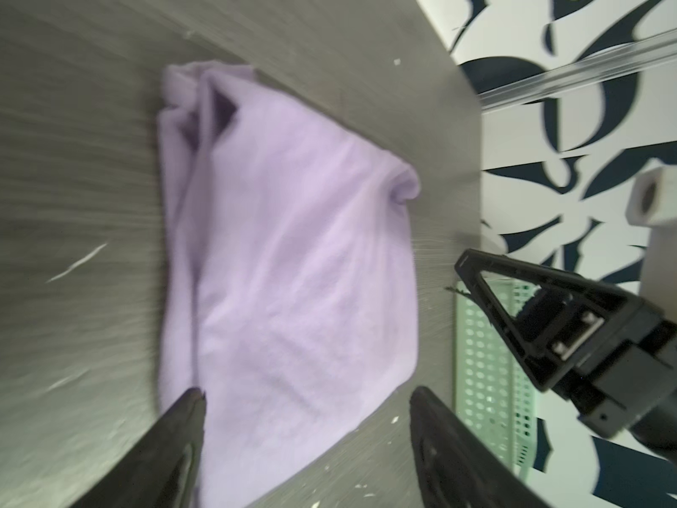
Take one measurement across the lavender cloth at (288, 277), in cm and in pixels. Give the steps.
Actual size: about 24.2 cm
Edges: (288, 96), (289, 476)
Apparent size = sqrt((289 - 288)^2 + (476 - 96)^2) = 380 px
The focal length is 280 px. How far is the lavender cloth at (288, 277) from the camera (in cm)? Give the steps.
Distance from the camera = focal length * actual size / apparent size = 280 * 24.2 / 380 = 17.8 cm
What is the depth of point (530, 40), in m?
0.496
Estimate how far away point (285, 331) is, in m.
0.183
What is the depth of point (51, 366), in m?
0.115
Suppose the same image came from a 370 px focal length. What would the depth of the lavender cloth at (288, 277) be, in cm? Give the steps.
Distance from the camera = focal length * actual size / apparent size = 370 * 24.2 / 380 = 23.6 cm
